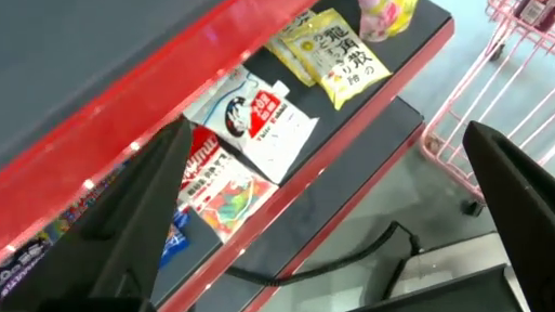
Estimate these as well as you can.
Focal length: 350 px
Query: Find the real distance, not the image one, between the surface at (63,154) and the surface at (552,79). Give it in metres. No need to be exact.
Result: Around 1.40 metres
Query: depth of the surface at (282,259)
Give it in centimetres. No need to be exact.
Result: Around 95 centimetres
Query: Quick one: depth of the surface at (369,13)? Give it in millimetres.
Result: Around 631 millimetres
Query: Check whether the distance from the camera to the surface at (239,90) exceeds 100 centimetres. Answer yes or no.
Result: No
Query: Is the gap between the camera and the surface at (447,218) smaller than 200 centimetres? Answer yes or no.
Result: Yes
